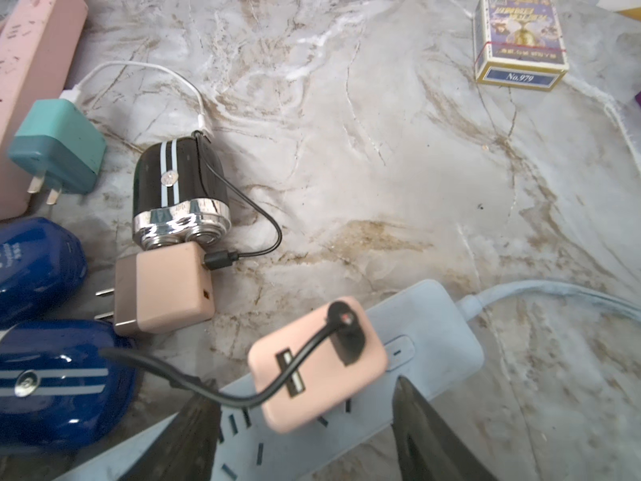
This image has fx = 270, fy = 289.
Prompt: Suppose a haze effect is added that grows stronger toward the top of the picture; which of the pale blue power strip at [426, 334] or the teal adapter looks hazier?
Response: the teal adapter

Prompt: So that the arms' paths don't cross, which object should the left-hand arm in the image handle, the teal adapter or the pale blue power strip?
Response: the teal adapter

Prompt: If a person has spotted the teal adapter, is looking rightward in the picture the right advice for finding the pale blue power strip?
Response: yes

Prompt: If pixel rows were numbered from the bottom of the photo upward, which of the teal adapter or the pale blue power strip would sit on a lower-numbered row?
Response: the pale blue power strip

